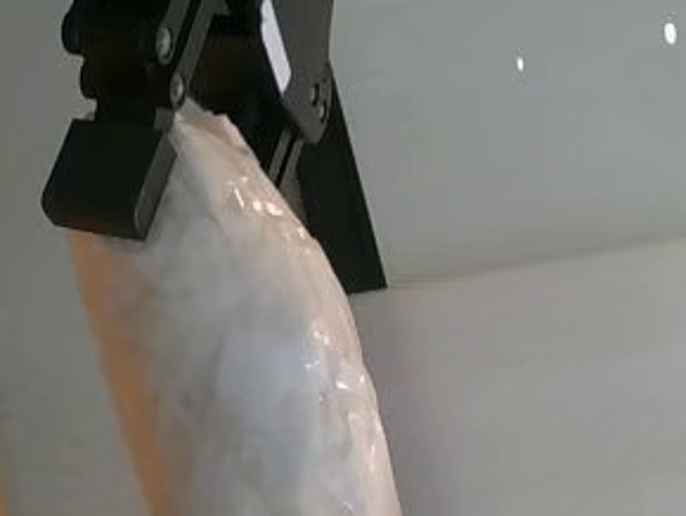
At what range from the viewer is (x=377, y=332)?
73.9cm

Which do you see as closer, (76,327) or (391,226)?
(76,327)

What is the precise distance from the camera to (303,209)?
2.713ft

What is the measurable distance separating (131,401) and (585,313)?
24.79 inches

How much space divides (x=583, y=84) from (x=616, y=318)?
0.272 meters

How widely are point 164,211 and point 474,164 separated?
2.369ft

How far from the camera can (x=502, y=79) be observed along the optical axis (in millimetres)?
927

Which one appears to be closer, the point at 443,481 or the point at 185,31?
the point at 185,31

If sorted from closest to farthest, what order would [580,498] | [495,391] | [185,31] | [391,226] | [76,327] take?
1. [185,31]
2. [580,498]
3. [495,391]
4. [76,327]
5. [391,226]

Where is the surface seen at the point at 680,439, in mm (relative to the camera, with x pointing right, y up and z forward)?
(236, -129, 674)

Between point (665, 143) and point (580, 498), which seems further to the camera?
point (665, 143)

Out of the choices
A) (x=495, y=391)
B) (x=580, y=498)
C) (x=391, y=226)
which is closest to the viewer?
(x=580, y=498)

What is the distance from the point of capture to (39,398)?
73.4 centimetres

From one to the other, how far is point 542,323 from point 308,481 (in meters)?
0.614

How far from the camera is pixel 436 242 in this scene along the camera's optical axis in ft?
2.664

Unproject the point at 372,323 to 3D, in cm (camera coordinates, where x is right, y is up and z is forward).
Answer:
(2.2, -5.2, 74.4)

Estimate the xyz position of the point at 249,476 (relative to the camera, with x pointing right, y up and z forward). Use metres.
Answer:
(-0.015, -0.035, 0.146)

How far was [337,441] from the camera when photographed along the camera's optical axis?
0.151 m

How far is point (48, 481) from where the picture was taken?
68.9 cm

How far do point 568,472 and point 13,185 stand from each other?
1.843ft

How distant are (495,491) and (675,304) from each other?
21.5 centimetres

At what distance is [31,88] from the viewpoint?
951 millimetres

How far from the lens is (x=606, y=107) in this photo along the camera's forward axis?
897mm
